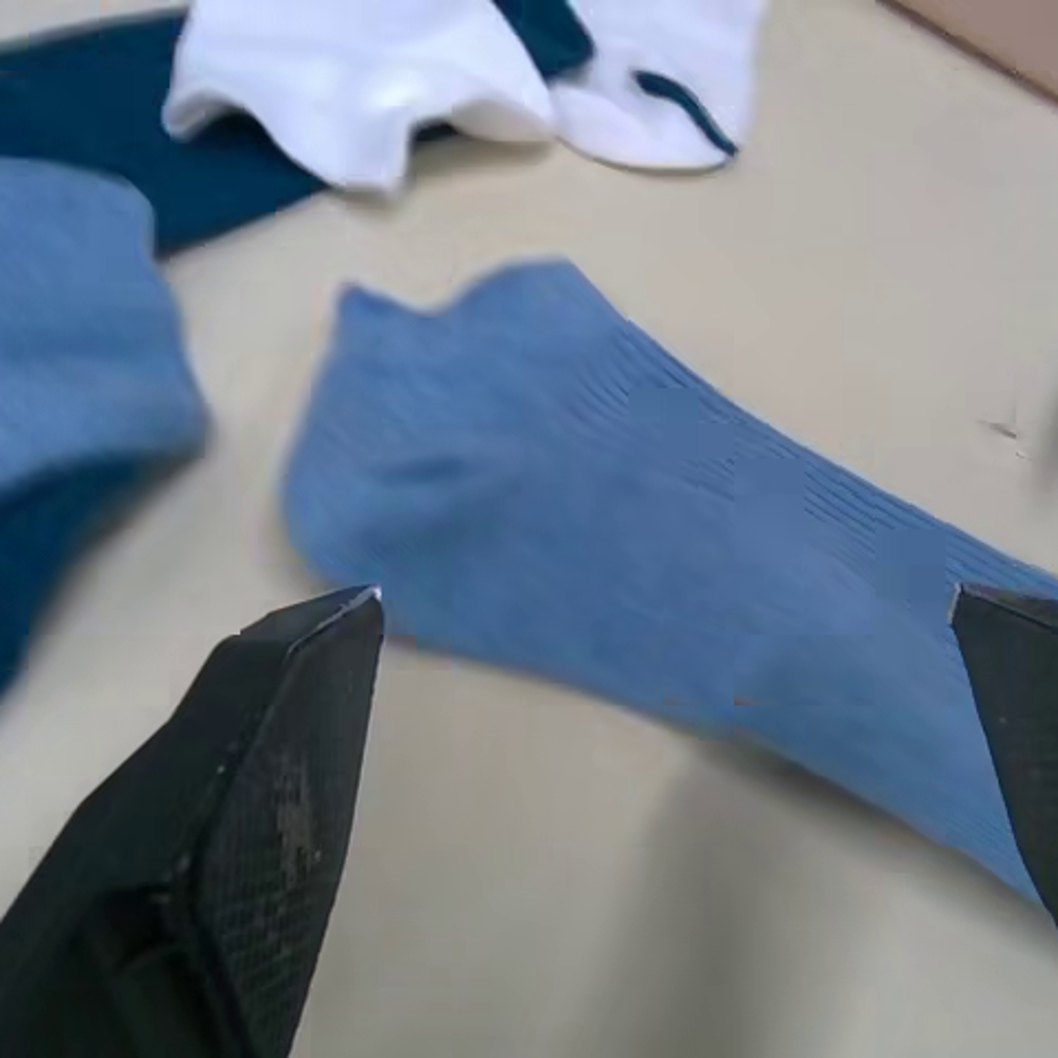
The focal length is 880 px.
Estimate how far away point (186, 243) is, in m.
0.184
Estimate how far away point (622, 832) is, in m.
0.133
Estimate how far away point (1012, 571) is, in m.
0.176
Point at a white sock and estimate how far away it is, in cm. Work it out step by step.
Position in the image: (340, 78)
Edges: (170, 95), (547, 95)
Span in pixels = 547 - 170 = 377 px
True span ~ 9.4 cm
Distance from the camera = focal length * true span / span in pixels = 880 * 9.4 / 377 = 21.9 cm
